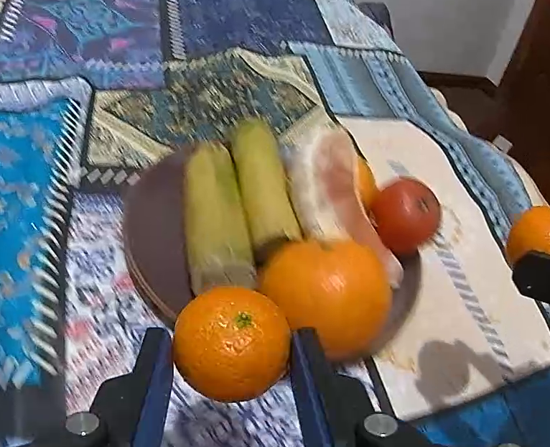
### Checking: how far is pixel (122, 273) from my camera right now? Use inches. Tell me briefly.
Measured from the camera, pixel (122, 273) is 9.6 inches away.

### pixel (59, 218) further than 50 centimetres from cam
No.

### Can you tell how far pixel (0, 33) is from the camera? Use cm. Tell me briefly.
The distance from the camera to pixel (0, 33) is 37.7 centimetres.

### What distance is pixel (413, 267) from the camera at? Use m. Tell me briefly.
Pixel (413, 267) sits 0.281 metres from the camera.

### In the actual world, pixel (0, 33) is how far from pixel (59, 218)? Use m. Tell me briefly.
The straight-line distance between pixel (0, 33) and pixel (59, 218) is 0.285 metres.

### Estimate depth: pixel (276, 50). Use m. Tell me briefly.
From the lens, pixel (276, 50) is about 0.490 metres away.

